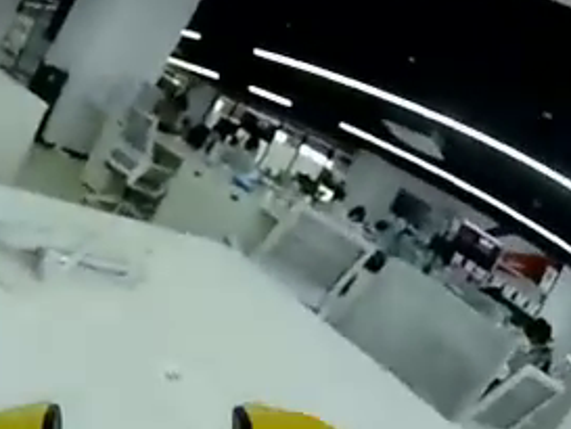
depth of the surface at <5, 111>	1746 millimetres
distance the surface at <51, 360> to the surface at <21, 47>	5074 millimetres
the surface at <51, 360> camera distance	329 millimetres
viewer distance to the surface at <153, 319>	527 millimetres
